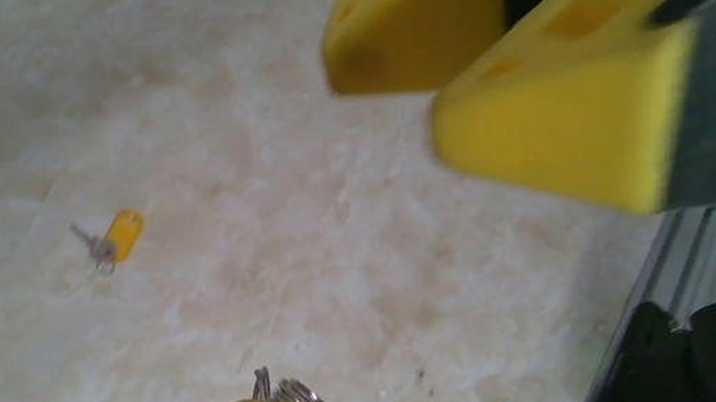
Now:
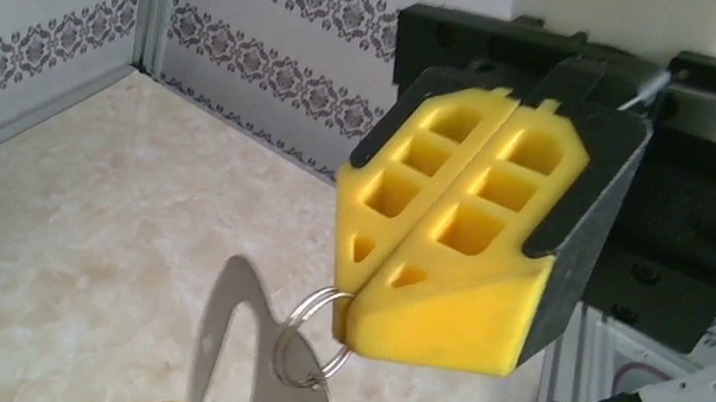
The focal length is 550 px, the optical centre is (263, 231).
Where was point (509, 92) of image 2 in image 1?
moved
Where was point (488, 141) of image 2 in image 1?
moved
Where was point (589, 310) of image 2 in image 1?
[715, 213]
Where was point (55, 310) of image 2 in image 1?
[103, 106]
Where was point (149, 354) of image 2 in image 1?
[201, 168]
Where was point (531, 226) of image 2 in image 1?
moved
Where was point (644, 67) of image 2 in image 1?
out of view
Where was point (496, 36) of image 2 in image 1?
moved
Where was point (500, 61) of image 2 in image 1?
moved
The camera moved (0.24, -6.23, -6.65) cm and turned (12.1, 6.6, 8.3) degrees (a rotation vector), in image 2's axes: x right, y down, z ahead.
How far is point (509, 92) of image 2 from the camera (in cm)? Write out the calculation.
In image 1: it moved, so can't triangulate
Estimated depth ≈ 12.6 cm
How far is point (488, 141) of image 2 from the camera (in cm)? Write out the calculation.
In image 1: it moved, so can't triangulate
Estimated depth ≈ 11.8 cm
